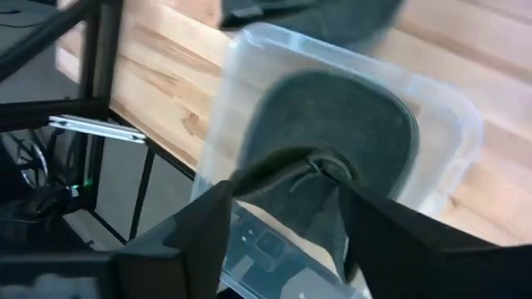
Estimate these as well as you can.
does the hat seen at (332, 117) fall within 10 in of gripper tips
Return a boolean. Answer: True
